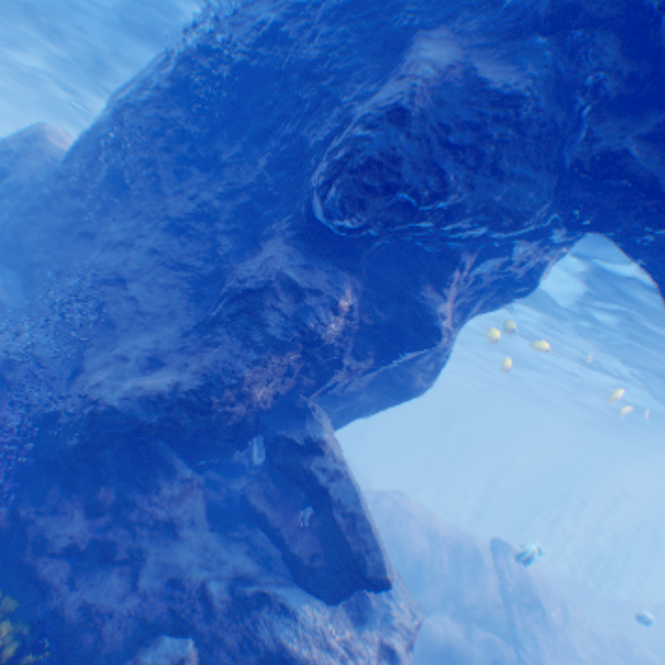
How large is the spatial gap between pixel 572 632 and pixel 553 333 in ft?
41.3

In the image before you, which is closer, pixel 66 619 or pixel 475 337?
pixel 66 619

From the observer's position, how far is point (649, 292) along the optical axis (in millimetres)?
18395

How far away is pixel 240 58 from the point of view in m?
10.7

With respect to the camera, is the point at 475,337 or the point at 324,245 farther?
the point at 475,337

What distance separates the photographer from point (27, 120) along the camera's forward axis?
4361 cm

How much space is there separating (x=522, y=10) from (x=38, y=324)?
1026 centimetres

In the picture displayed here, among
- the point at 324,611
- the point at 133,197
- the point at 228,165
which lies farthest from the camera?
the point at 133,197

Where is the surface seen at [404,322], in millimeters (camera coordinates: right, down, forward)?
(1196, -175, 10315)

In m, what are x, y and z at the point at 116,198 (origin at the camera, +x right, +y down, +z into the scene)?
(-4.61, -2.83, 12.44)

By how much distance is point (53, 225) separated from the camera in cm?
1315

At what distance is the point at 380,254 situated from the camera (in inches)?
406

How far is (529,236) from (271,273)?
14.4 ft

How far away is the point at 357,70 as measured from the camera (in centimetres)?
946

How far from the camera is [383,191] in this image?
800 cm

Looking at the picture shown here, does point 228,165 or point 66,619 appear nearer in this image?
point 66,619

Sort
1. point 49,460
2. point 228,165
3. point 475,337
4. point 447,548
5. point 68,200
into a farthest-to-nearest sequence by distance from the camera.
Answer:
point 475,337 → point 447,548 → point 68,200 → point 228,165 → point 49,460

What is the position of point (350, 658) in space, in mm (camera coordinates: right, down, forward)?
(235, 4788, 8768)

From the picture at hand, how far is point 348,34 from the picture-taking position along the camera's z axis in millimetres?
9735

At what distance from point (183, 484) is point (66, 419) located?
6.99ft

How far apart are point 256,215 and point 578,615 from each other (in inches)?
821

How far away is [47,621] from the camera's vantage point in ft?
27.3

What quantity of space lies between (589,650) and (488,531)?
125 ft
